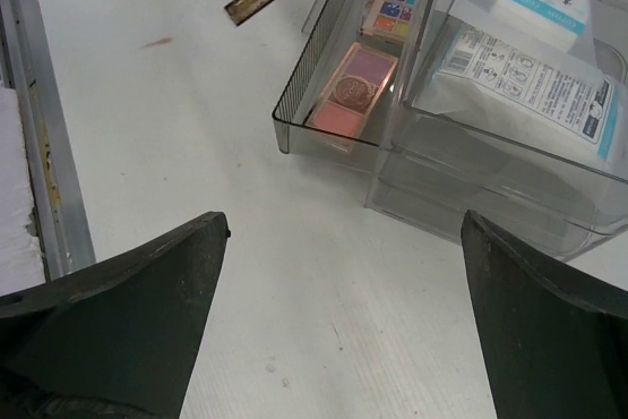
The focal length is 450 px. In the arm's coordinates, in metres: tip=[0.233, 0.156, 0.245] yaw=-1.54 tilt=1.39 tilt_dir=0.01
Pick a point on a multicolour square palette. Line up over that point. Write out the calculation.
Multicolour square palette: at (390, 13)
Spot straight below the gripper: (321, 335)
Error right in the picture ≈ 0.047 m
Error up in the picture ≈ 0.270 m
Picture right, in the arm's axes = (cos(yaw), sin(yaw)) = (cos(-1.54), sin(-1.54)) = (0.031, -1.000)
Picture up, in the arm's axes = (-sin(yaw), cos(yaw)) = (1.000, 0.031)
Move = error right × picture right + error up × picture up = 0.047 × (0.031, -1.000) + 0.270 × (1.000, 0.031) = (0.271, -0.039) m
New position = tip + move = (0.233, 0.156) + (0.271, -0.039) = (0.504, 0.117) m
Length of the move = √(0.271² + (-0.039)²) = 0.274 m
Lined up before the move (within 0.02 m)? 0.274 ≥ 0.02, so no
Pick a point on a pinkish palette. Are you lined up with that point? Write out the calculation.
Pinkish palette: at (345, 103)
Spot straight below the gripper: (321, 335)
Error right in the picture ≈ 0.009 m
Error up in the picture ≈ 0.173 m
Picture right, in the arm's axes = (cos(yaw), sin(yaw)) = (cos(-1.54), sin(-1.54)) = (0.031, -1.000)
Picture up, in the arm's axes = (-sin(yaw), cos(yaw)) = (1.000, 0.031)
Move = error right × picture right + error up × picture up = 0.009 × (0.031, -1.000) + 0.173 × (1.000, 0.031) = (0.173, -0.004) m
New position = tip + move = (0.233, 0.156) + (0.173, -0.004) = (0.406, 0.152) m
Length of the move = √(0.173² + (-0.004)²) = 0.173 m
Lined up (within 0.02 m)? 0.173 ≥ 0.02, so no
